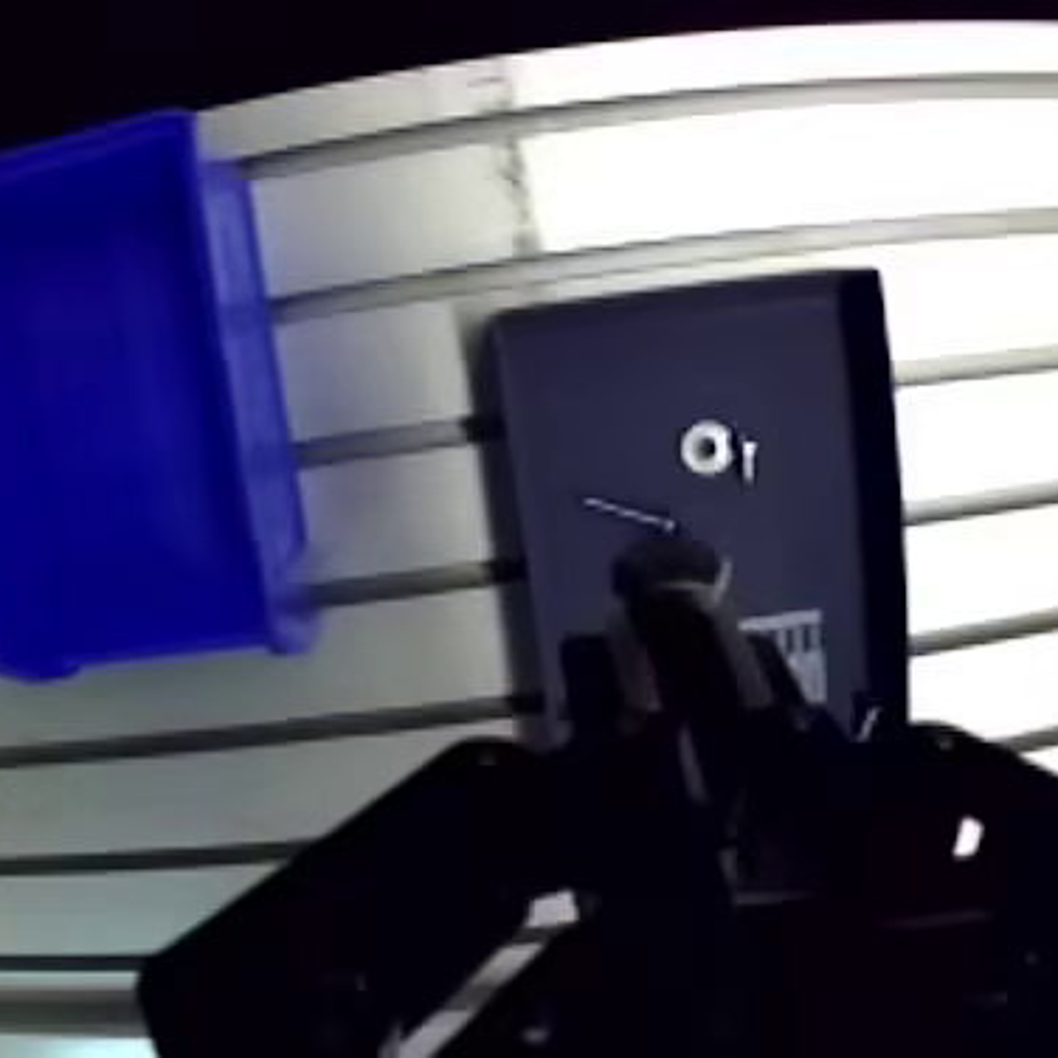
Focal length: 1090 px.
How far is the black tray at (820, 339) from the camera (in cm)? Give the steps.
Physical size: about 13.7 cm
Opposite edges: (498, 521), (899, 491)
Size in pixels = sqrt((899 - 498)^2 + (521 - 491)^2) = 402 px
Distance from the camera = focal length * physical size / size in pixels = 1090 * 13.7 / 402 = 37.1 cm
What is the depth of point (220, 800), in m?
0.40
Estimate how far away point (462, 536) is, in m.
0.37
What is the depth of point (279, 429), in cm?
34.5
